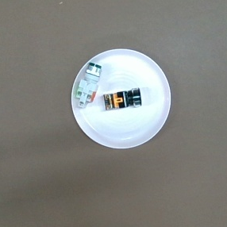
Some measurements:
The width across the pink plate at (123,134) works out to 7.4 inches.
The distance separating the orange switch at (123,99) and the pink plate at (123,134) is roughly 3.0 inches.
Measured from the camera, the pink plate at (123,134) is 23.4 inches away.
